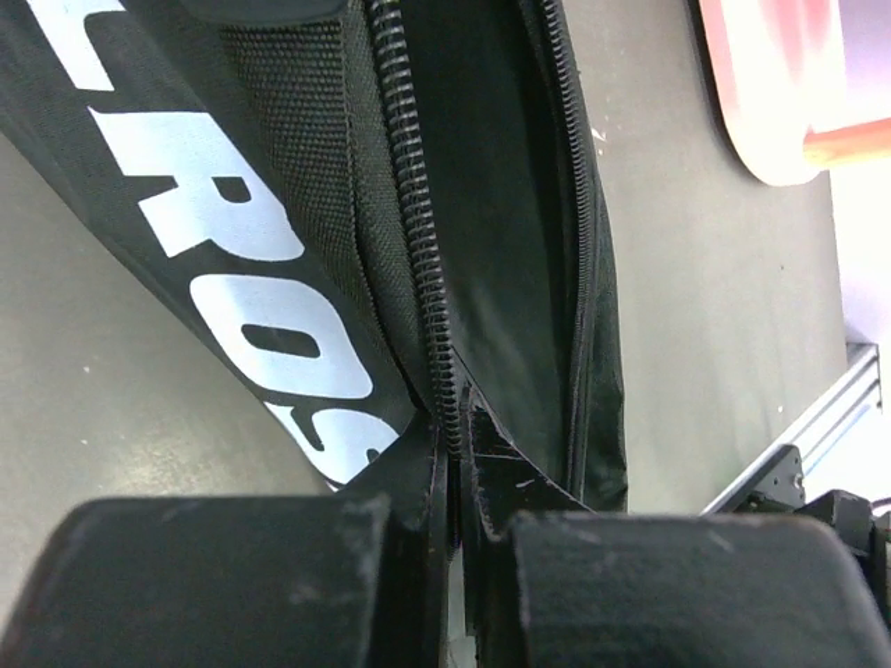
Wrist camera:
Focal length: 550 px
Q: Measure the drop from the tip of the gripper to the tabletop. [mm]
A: about 125 mm
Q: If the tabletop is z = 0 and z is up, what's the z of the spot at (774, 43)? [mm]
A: about 27 mm
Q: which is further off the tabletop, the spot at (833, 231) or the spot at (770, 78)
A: the spot at (770, 78)
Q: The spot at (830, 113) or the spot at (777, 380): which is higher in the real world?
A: the spot at (830, 113)
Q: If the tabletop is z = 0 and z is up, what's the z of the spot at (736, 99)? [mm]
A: about 19 mm
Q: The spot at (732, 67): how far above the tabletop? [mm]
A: about 22 mm
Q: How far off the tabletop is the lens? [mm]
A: about 246 mm
